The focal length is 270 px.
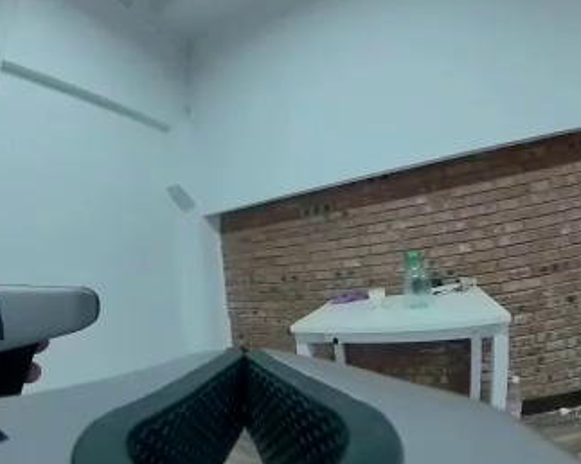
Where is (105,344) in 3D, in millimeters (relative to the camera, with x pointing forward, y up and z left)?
(1300, -678, 1045)

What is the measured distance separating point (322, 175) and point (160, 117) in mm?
1328

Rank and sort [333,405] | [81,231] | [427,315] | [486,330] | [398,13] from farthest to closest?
[398,13] > [81,231] > [427,315] > [486,330] > [333,405]

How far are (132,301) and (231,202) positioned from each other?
945 millimetres

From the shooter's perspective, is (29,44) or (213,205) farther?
(213,205)

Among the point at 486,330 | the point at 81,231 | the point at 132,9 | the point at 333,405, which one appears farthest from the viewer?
the point at 132,9

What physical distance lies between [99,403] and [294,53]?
2107 millimetres

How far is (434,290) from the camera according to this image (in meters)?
1.339

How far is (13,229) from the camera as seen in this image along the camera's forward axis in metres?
0.914

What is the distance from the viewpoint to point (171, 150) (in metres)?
1.945

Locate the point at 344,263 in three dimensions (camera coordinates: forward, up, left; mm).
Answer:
(1677, -192, -330)

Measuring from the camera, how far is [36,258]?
1.014 meters

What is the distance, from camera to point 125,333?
1428mm

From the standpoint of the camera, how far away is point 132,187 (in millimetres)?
1599

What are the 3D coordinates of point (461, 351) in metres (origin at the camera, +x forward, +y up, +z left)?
(1.375, -0.660, -0.957)

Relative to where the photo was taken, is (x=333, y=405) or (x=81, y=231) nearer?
(x=333, y=405)

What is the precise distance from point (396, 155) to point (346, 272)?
735 mm

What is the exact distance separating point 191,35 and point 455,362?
10.790ft

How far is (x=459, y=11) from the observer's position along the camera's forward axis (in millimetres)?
1256

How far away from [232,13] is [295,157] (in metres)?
1.598

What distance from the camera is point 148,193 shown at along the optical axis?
1715 millimetres

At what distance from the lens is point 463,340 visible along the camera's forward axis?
1.373 m

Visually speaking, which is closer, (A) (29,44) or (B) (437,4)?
(A) (29,44)
